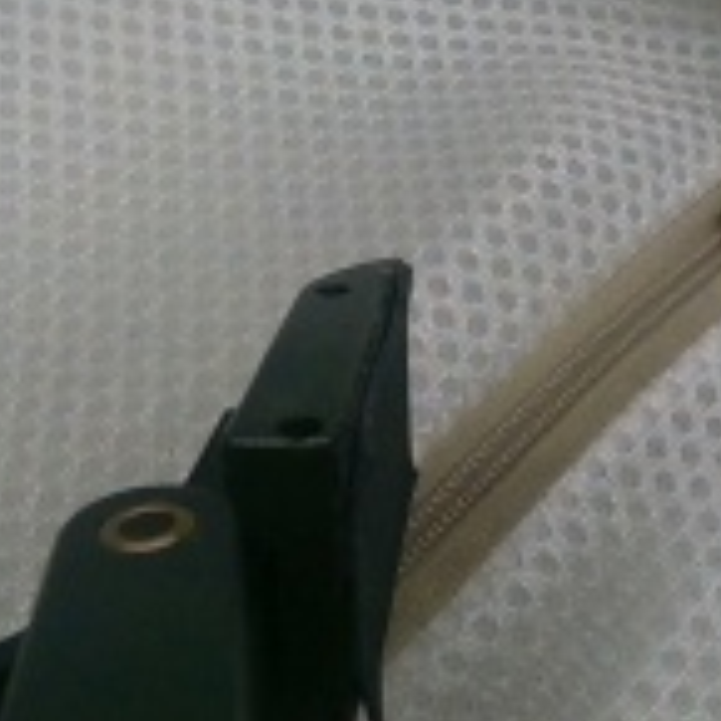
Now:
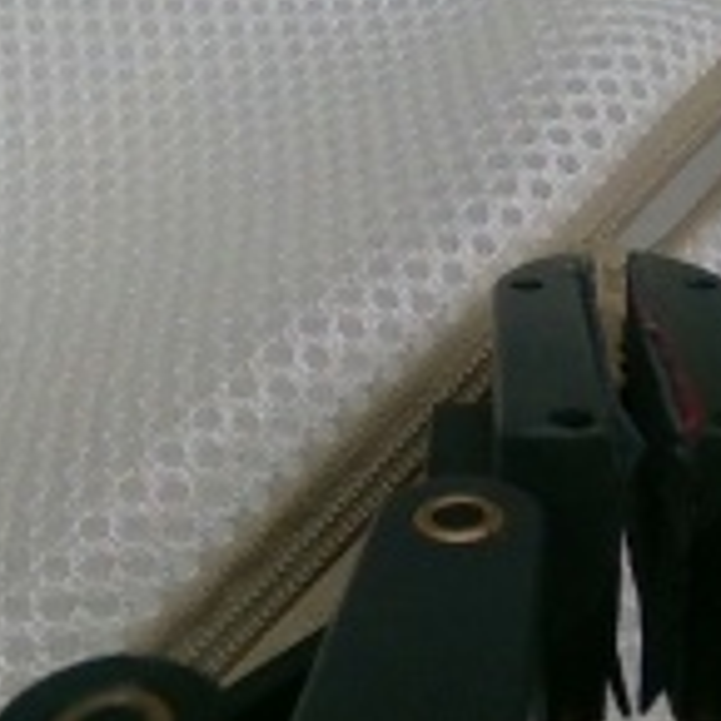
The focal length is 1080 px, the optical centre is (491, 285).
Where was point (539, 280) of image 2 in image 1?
moved
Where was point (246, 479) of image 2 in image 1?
hidden
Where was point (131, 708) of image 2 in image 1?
on the gripper
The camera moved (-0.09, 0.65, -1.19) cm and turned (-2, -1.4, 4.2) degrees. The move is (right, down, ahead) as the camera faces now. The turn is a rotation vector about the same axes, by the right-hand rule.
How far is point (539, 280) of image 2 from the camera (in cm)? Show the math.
Match in image 1: it moved, so can't triangulate
Estimated depth ≈ 10.0 cm
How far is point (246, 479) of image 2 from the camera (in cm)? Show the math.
Match in image 1: hidden, so can't triangulate
Estimated depth ≈ 9.9 cm
